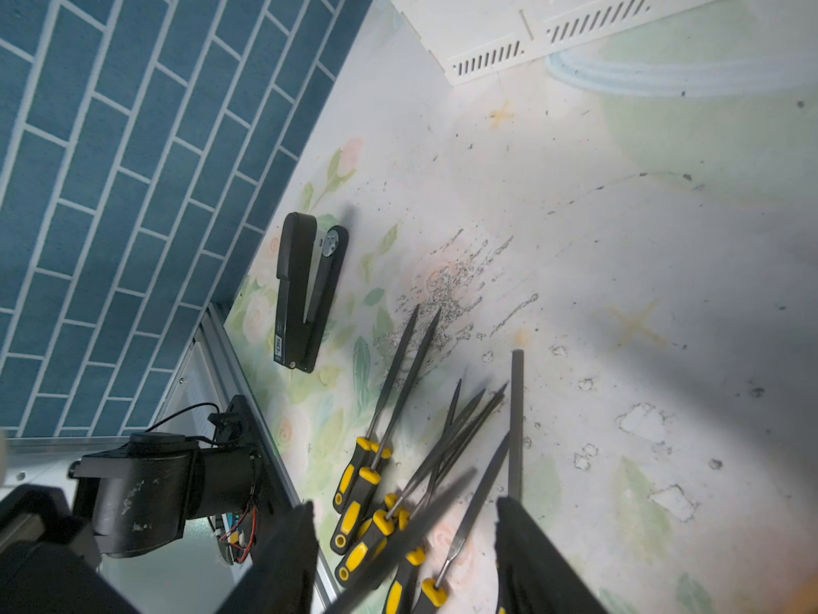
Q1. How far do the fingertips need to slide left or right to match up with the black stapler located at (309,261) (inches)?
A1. left by 3.6 in

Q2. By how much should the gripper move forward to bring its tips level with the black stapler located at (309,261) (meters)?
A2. 0.273 m

